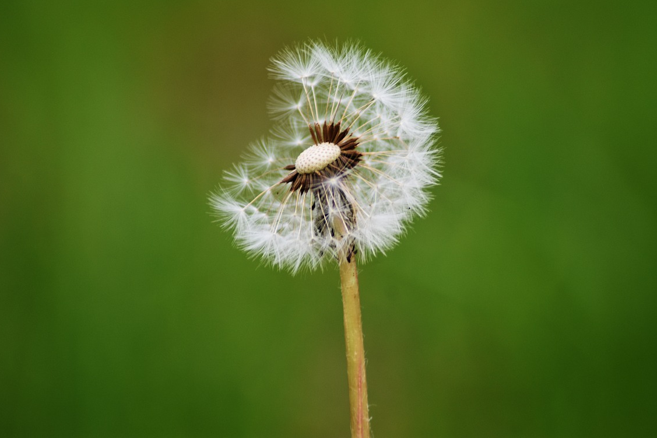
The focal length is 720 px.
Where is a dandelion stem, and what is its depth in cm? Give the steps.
Pixel: (354, 345)
Edges: (348, 249), (361, 437)
Apparent span = √((361 - 348)² + (437 - 249)²) = 188 px
Real span ≈ 3.6 cm
Distance = focal length × real span / apparent span = 720 × 3.6 / 188 = 13.8 cm
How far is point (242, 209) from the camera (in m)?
0.190
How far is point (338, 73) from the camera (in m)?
0.199
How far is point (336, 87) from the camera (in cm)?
19.8
